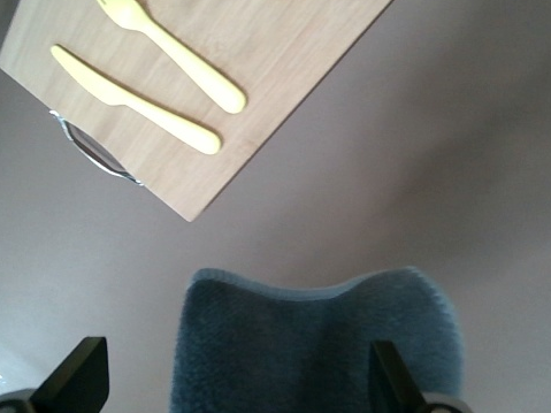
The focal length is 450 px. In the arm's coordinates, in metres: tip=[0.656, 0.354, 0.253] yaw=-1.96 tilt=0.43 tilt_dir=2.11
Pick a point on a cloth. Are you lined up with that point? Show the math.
Cloth: at (270, 375)
Going straight down, the gripper lands at: (333, 131)
Gap right in the image ≈ 0.007 m (as if seen from straight overhead; perspective puts the point's pixel left of the landing spot)
Gap up in the image ≈ -0.025 m
Image right, in the arm's axes = (cos(yaw), sin(yaw)) = (cos(-1.96), sin(-1.96)) = (-0.379, -0.925)
Image up, in the arm's axes = (-sin(yaw), cos(yaw)) = (0.925, -0.379)
Move = gap right · image right + gap up · image up = 0.007 · (-0.379, -0.925) + (-0.025) · (0.925, -0.379) = (-0.026, 0.003) m
New position = tip + move = (0.656, 0.354) + (-0.026, 0.003) = (0.630, 0.357) m
Length of the move = √((-0.026)² + 0.003²) = 0.026 m
Lined up (within 0.02 m)? 0.026 ≥ 0.02, so no
